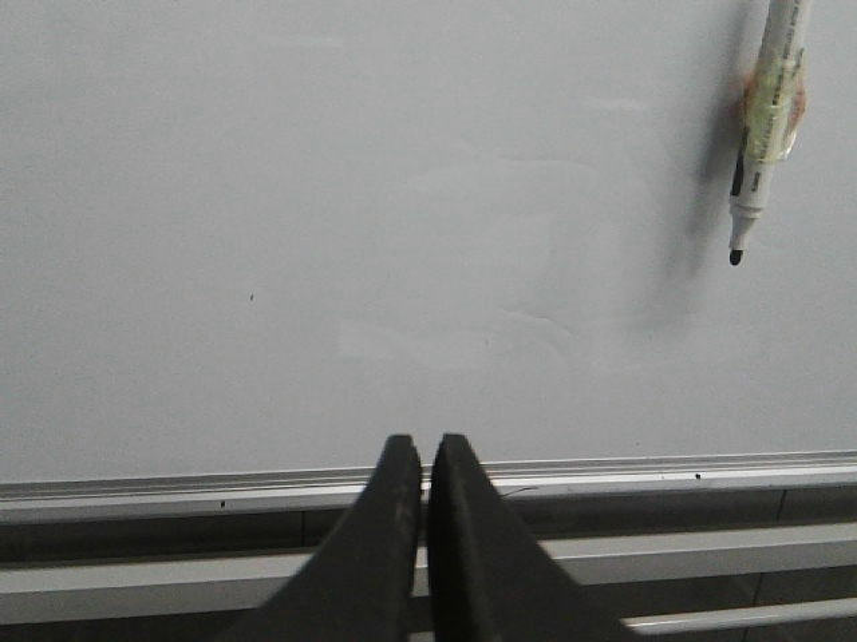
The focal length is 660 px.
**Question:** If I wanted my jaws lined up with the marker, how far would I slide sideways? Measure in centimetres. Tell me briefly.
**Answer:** 14.8 cm right.

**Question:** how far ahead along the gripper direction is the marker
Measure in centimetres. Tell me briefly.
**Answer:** 19.4 cm forward.

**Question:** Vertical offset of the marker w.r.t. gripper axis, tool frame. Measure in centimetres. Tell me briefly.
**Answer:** Looks like 4.0 cm up.

